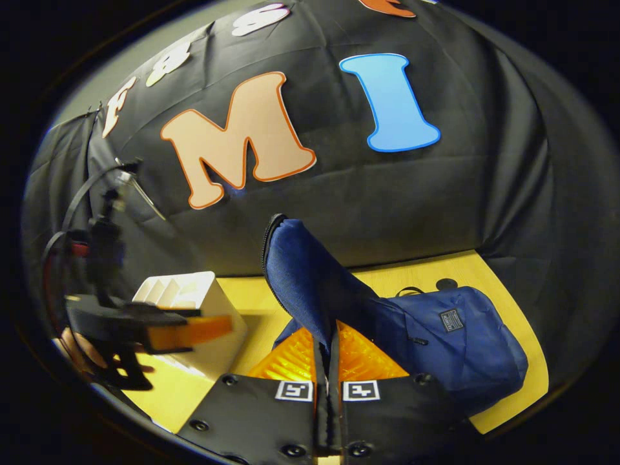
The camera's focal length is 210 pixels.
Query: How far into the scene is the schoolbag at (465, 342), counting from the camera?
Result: Estimated at 22 cm.
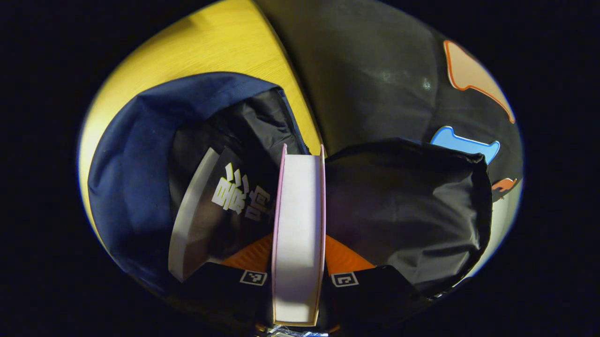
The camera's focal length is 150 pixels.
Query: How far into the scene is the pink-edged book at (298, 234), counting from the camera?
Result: Estimated at 10 cm.
